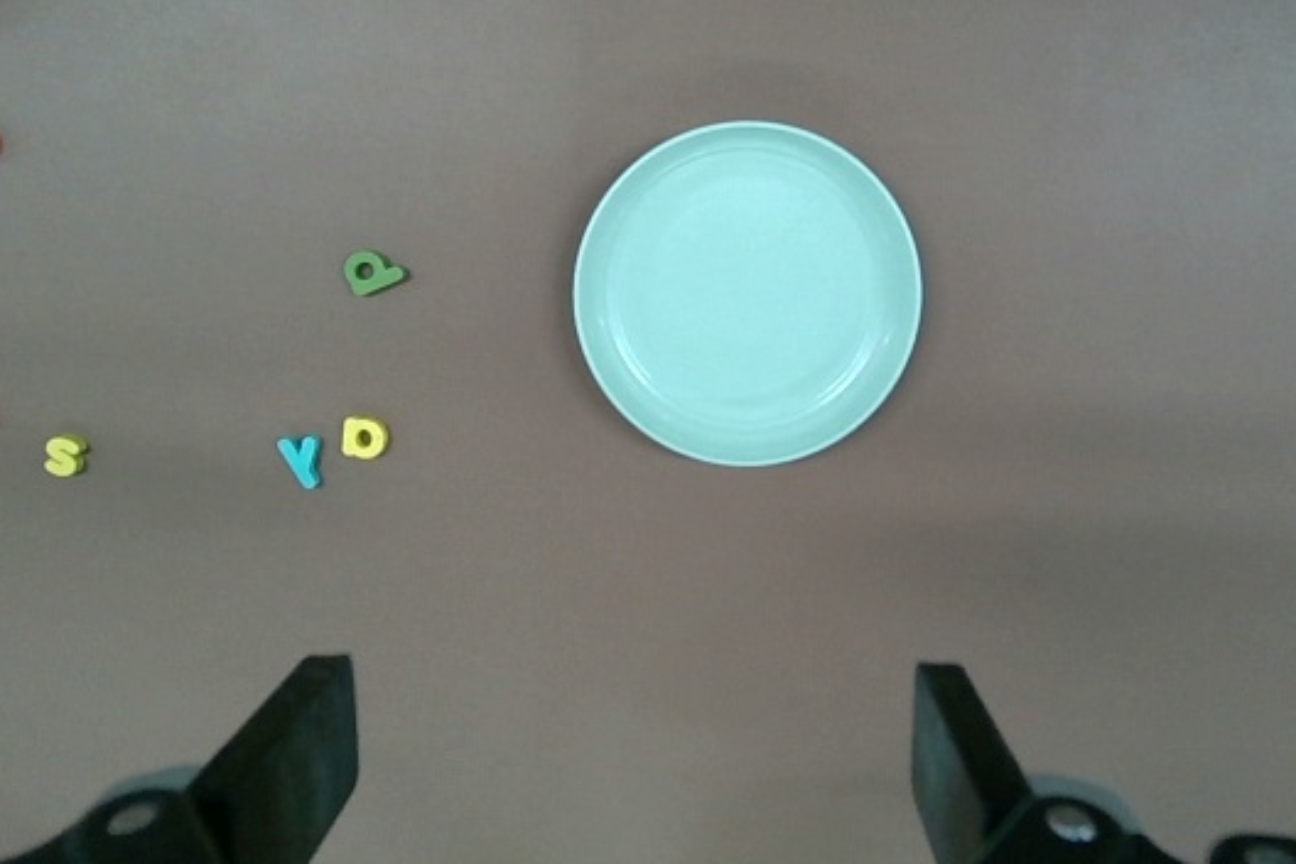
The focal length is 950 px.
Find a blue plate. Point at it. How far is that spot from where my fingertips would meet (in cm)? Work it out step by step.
Where the fingertips would meet: pixel (642, 683), depth: about 16.4 cm
Blue plate: pixel (744, 273), depth: about 55.7 cm
Ahead = object depth - fingertip depth = 55.7 - 16.4 = 39.3 cm
Right of the fingertips: about 3.4 cm
Down from the fingertips: about -9.7 cm
Total distance = sqrt(ahead^2 + right^2 + down^2) = sqrt(39.3^2 + 3.4^2 + (-9.7)^2) = 40.6 cm
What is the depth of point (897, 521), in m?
0.59
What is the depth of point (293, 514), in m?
0.59
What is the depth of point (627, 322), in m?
0.56
